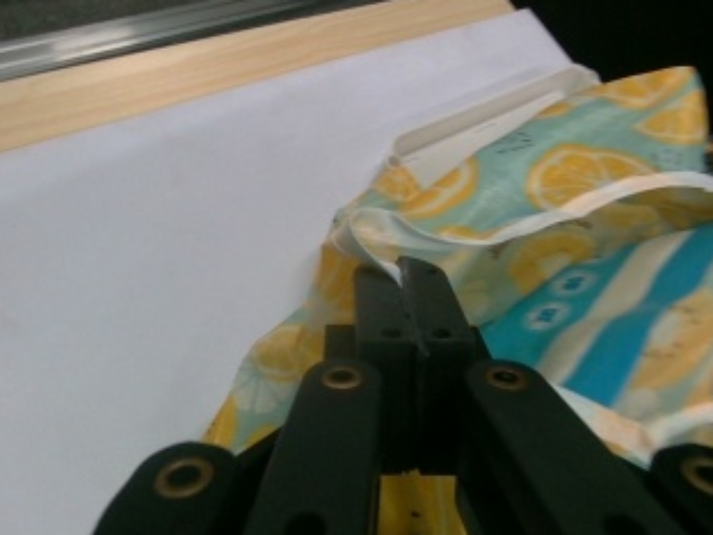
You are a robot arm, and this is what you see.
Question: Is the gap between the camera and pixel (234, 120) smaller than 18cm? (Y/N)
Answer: N.

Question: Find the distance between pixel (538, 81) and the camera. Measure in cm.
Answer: 54.3cm.

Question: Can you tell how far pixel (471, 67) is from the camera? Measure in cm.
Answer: 55.5cm.

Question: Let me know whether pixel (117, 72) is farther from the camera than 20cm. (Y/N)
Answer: Y.

